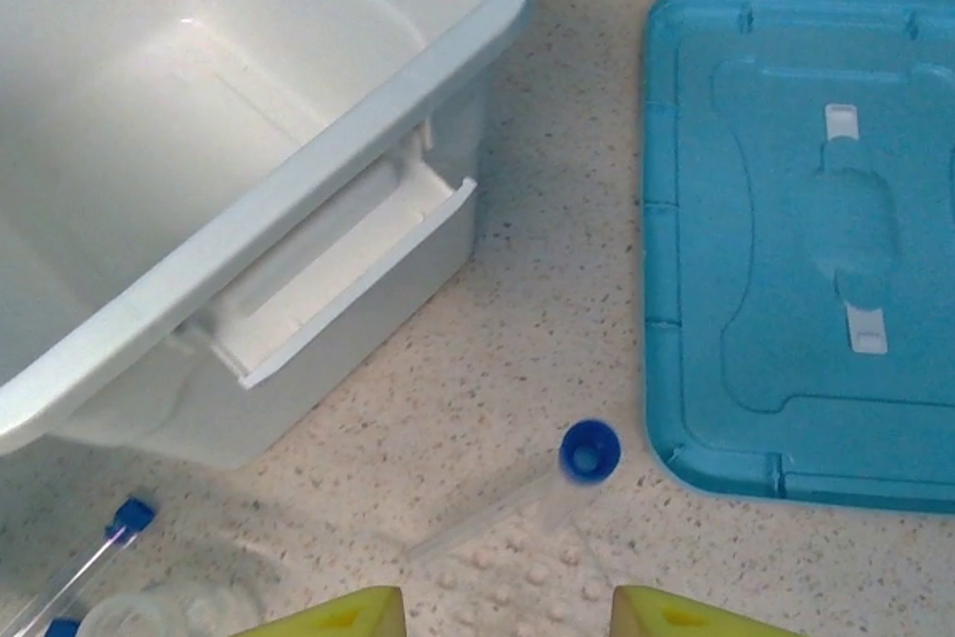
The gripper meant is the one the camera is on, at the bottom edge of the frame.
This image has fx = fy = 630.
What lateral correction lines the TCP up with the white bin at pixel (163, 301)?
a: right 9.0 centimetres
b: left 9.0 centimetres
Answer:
b
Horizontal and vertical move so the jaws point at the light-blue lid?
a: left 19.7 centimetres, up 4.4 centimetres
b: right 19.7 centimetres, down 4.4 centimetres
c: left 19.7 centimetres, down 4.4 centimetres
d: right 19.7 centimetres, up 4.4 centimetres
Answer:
d
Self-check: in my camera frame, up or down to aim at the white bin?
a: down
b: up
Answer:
b
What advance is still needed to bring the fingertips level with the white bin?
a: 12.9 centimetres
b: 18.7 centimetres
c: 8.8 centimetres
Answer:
c
